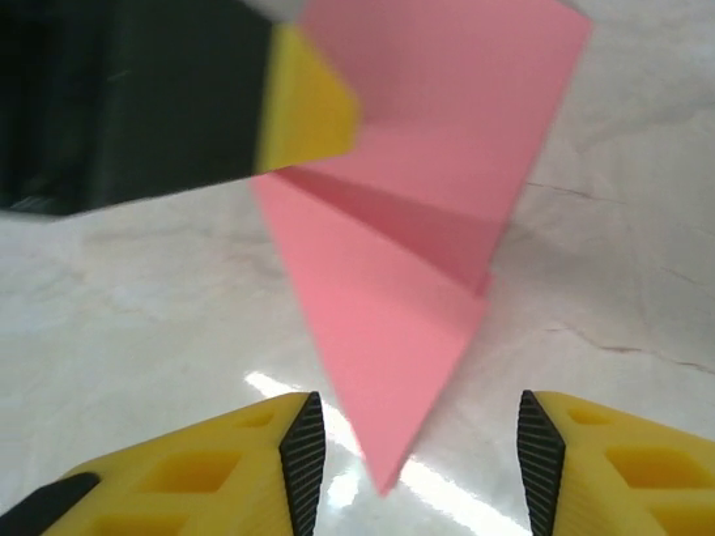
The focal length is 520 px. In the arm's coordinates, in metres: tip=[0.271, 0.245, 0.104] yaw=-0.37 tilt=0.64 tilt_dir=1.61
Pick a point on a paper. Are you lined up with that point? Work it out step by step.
Paper: at (458, 58)
Spot straight below the gripper: (496, 353)
Gap right in the image ≈ -0.011 m
Gap up in the image ≈ 0.112 m
Image right, in the arm's axes = (cos(yaw), sin(yaw)) = (cos(-0.37), sin(-0.37)) = (0.932, -0.362)
Image up, in the arm's axes = (-sin(yaw), cos(yaw)) = (0.362, 0.932)
Move = gap right × image right + gap up × image up = -0.011 × (0.932, -0.362) + 0.112 × (0.362, 0.932) = (0.030, 0.108) m
Goal = tip + move = (0.271, 0.245) + (0.030, 0.108) = (0.301, 0.353) m
Distance to move = √(0.030² + 0.108²) = 0.112 m
Lined up (within 0.02 m)? 0.112 ≥ 0.02, so no
